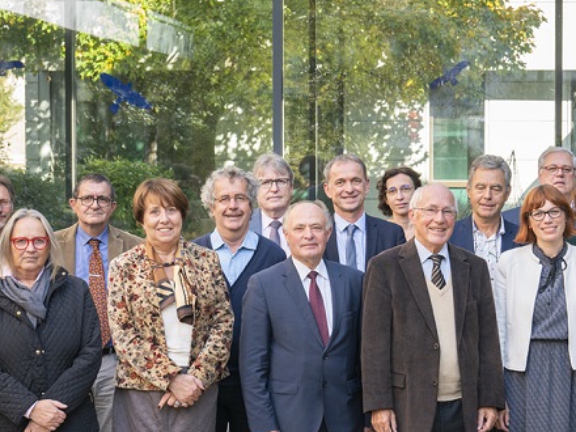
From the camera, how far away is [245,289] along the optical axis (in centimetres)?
575

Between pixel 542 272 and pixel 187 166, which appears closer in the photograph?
pixel 542 272

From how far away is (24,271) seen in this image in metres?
5.32

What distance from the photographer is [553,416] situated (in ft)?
18.4

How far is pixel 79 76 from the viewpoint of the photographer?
9.59 meters

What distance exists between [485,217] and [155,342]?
1672 mm

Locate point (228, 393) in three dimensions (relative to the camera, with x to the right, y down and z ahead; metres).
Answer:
(-0.25, 0.76, 5.80)

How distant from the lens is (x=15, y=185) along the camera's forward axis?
9.52 meters

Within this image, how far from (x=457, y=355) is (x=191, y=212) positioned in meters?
4.30

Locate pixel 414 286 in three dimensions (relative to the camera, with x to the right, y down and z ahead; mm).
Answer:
(517, 287, 5440)

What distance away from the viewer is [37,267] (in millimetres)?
5351

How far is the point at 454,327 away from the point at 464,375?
0.20 metres

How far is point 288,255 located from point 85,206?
1.14 metres

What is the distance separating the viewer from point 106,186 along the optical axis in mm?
6562

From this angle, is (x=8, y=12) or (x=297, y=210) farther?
(x=8, y=12)

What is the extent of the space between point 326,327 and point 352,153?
3958mm

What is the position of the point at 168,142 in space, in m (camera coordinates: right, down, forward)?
(-0.84, -0.53, 9.55)

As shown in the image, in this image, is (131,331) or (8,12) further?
(8,12)

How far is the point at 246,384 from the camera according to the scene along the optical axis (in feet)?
18.1

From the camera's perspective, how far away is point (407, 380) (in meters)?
5.43

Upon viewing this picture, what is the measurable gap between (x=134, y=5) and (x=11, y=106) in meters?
1.12
